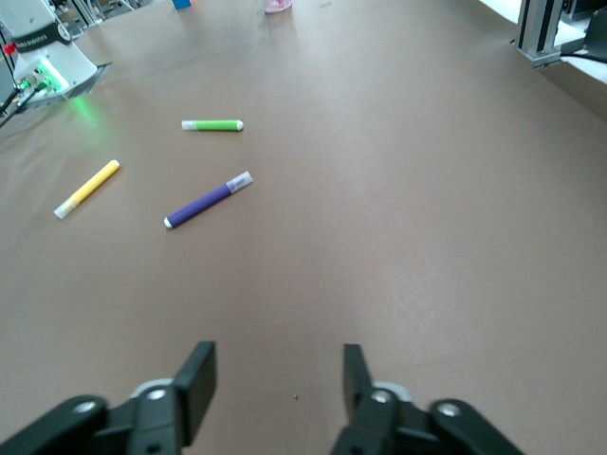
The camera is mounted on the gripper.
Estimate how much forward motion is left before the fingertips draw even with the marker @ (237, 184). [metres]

0.359m ahead.

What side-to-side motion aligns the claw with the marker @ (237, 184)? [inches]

Maybe 3.2in left.

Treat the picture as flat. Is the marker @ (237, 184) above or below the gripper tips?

In the picture, the marker @ (237, 184) is above the gripper tips.

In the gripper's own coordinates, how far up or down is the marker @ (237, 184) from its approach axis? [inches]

It's 3.2in up in the gripper's frame.

